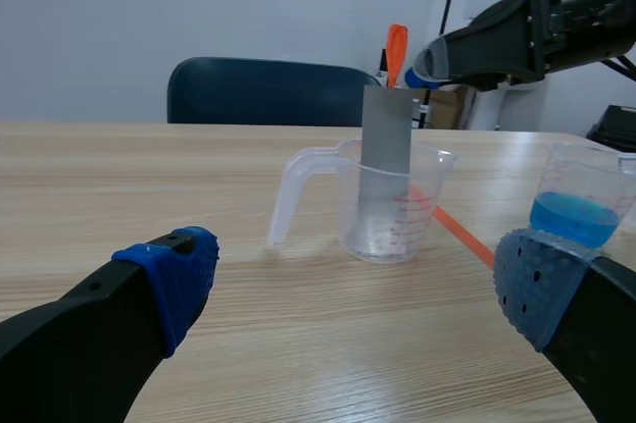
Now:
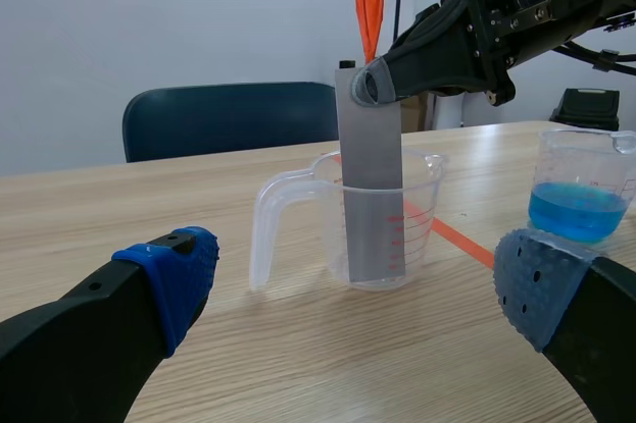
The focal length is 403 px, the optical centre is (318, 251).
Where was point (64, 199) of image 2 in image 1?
[112, 148]
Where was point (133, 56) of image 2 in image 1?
[182, 20]
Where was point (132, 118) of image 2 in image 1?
[177, 82]
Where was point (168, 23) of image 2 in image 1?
out of view
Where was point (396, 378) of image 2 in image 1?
[379, 333]
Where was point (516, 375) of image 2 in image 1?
[481, 346]
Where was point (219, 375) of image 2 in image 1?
[234, 309]
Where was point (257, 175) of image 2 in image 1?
[287, 150]
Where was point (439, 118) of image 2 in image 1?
[475, 118]
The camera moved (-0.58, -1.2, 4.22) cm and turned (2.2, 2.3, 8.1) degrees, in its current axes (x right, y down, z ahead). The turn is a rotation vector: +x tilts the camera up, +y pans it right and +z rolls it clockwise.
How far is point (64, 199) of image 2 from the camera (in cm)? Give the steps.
Match in image 1: (112, 148)
Lens distortion: small
With the camera's turn undone = (112, 148) rotated by (-2.2, -2.3, -8.1) degrees = (81, 194)
Shift in x = 81 - 64 = 17 px
Pixels from centre = 81 - 318 = -237 px
Depth = (focal length × move right - pixels from centre × move ahead) / shift = (403 × (-0.58) - (-237) × 4.22) / 17 = (-233.74 - (-1000.14)) / 17 = 766.4 / 17 = 45.1 cm
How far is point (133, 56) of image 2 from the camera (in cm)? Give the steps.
Match in image 1: (182, 20)
Lens distortion: small
With the camera's turn undone = (182, 20) rotated by (-2.2, -2.3, -8.1) degrees = (137, 59)
Shift in x = 137 - 133 = 4 px, too small to triangulate
Estimated depth ≈ 129.3 cm
